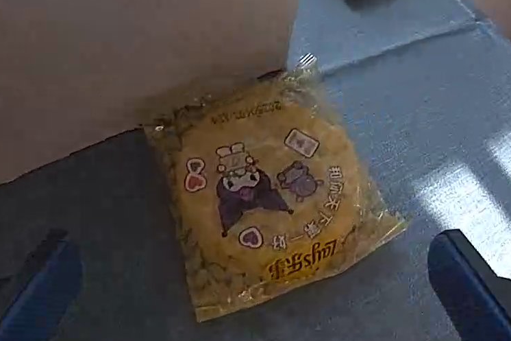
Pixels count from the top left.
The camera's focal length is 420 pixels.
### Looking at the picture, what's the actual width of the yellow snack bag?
0.076 meters

